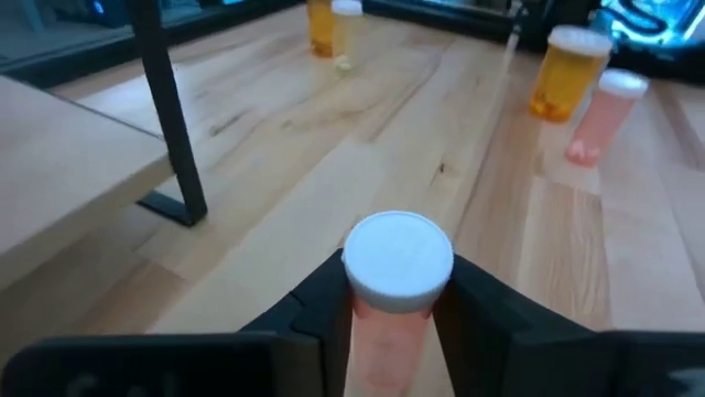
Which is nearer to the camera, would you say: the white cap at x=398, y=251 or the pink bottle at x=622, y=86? The white cap, by the look of it.
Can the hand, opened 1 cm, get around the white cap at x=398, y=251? no
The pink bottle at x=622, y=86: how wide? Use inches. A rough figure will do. 1 in
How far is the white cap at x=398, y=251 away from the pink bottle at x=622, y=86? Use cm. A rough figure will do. My estimate is 23 cm.
